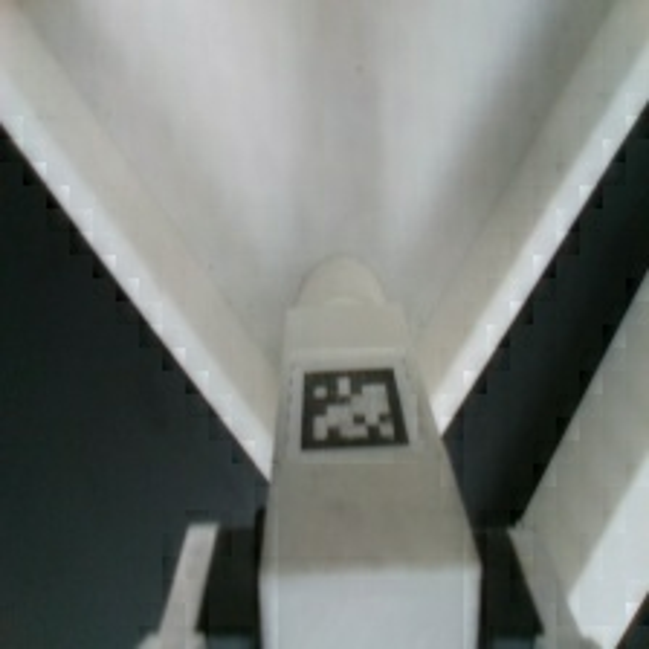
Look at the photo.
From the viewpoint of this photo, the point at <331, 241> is 14.9cm away.
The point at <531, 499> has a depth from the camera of 16.8cm.
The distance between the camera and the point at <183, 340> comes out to 12.6cm.
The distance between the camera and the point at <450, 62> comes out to 13.9cm.
